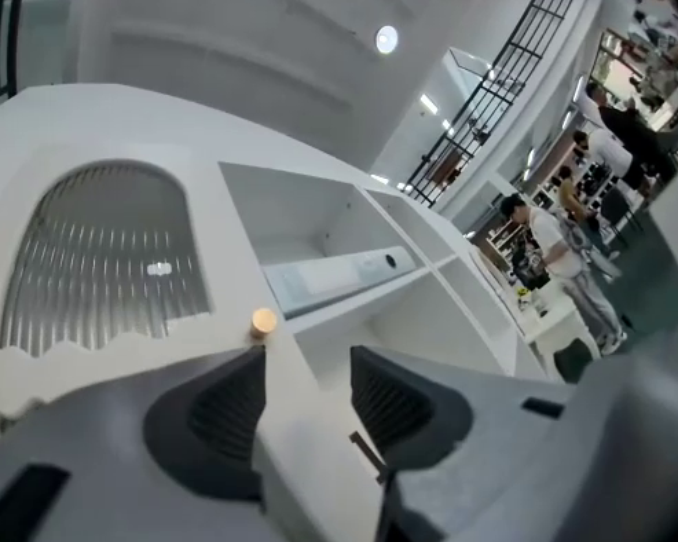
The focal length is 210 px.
Work out how far the spot at (x=451, y=189) is from the camera's viewpoint. Report lengths in inches. No need to be exact. Write numbers in words.
=> One hundred forty-eight inches.
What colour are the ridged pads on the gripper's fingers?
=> The ridged pads are black.
Need depth of the open shelves near (x=388, y=328) from the camera. Report lengths in inches. No need to be exact. Write numbers in words.
=> Twenty-two inches.
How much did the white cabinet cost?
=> The photo doesn't show what the cabinet cost, so I can't tell.
Quick one: the spot at (x=450, y=293) or the small round knob near (x=264, y=322), which is farther out from the camera?
=> The spot at (x=450, y=293).
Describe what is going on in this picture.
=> A gripper with two fingers is in front of a piece of white furniture that has open compartments and an arched, ribbed panel. A pale binder-like object with a dark round hole lies in one of the compartments. In the background, several people are standing in a large indoor space with tables, and a dark railing runs along an upper level.
